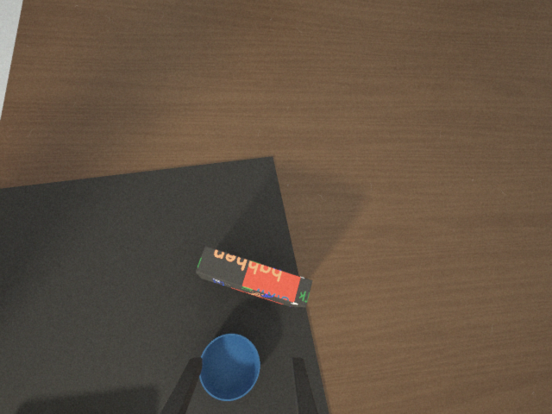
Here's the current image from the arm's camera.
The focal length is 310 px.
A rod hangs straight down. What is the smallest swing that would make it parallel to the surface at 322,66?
90°
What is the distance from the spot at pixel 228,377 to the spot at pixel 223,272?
11.2 cm
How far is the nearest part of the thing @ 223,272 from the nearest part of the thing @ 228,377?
3.8 cm
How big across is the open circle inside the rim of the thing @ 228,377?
5.1 cm
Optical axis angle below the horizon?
71°
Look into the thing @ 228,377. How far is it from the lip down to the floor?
2.0 cm
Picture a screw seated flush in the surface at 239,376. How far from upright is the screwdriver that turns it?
0°
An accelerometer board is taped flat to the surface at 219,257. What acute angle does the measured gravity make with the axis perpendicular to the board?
0°
